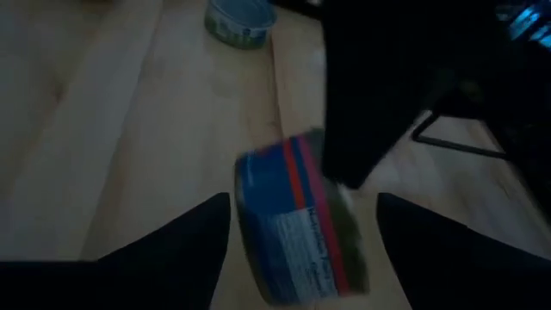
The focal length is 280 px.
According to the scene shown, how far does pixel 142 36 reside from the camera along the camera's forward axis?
0.937ft

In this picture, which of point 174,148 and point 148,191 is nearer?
point 148,191

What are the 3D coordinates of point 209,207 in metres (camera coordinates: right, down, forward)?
(-0.021, 0.016, 0.088)

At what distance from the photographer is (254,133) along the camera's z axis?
26.4 centimetres

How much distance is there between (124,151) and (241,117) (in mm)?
107

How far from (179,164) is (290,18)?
322mm

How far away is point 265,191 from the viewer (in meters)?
0.111

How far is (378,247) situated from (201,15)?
33.2 centimetres

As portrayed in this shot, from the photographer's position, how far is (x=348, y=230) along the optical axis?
0.104 m

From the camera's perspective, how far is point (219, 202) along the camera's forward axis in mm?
92

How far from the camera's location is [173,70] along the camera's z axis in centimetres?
27.4

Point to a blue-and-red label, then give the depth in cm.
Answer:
(293, 228), 10.5 cm

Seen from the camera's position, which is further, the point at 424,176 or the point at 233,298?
the point at 424,176

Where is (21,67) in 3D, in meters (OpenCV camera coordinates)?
(-0.199, -0.069, 0.215)

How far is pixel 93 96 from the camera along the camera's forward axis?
8.80 inches

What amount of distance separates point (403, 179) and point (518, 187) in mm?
218

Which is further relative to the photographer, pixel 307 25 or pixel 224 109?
pixel 307 25

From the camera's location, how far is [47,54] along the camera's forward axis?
231 mm
